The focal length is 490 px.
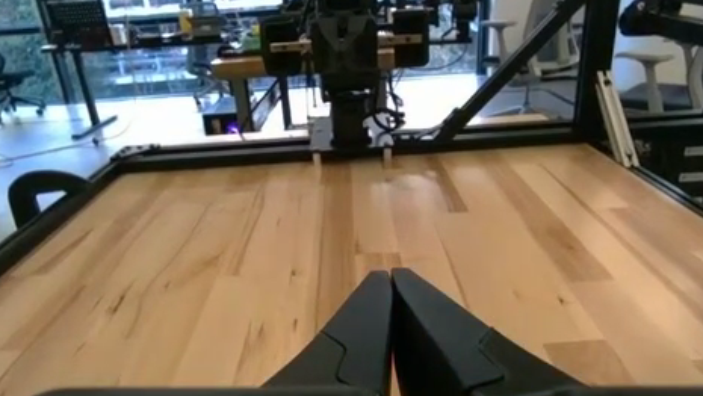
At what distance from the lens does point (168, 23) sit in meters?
3.565

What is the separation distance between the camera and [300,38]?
0.565 meters

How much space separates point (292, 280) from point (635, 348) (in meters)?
0.266

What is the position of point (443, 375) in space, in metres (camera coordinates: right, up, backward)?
(0.013, -0.024, -0.067)

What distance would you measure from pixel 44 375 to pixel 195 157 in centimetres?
44.2

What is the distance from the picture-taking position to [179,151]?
768 mm

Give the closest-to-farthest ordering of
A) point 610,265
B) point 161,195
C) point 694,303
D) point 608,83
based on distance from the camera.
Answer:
point 694,303, point 610,265, point 161,195, point 608,83

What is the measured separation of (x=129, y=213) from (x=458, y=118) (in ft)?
1.563

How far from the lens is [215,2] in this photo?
11.336 feet

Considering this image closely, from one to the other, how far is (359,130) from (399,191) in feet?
0.536

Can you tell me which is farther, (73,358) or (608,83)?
(608,83)

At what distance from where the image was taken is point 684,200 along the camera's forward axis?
53.6cm

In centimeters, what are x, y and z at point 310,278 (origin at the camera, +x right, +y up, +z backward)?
(-3.6, -7.2, -43.2)

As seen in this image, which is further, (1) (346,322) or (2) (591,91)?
(2) (591,91)

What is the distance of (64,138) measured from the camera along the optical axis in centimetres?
356.3

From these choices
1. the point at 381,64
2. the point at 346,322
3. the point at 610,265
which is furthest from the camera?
the point at 381,64

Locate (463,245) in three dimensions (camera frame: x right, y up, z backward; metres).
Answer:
(0.107, -0.046, -0.473)

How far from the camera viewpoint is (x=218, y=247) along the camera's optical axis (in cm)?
49.3

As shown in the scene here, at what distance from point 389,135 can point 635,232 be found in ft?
1.215

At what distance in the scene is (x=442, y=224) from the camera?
51.5 cm

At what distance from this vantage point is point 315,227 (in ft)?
1.714

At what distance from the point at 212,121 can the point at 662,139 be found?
1.912 m

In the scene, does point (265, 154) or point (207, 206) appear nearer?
point (207, 206)
